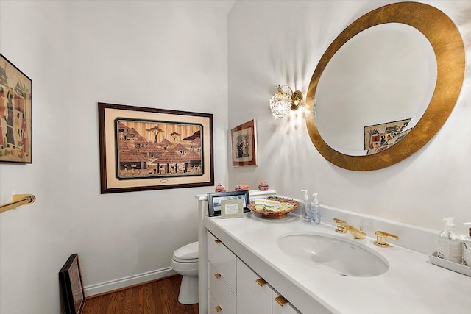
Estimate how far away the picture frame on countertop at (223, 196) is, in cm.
153.7
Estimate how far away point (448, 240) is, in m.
0.769
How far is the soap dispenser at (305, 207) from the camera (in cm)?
136.1
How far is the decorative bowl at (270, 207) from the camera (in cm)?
143.5
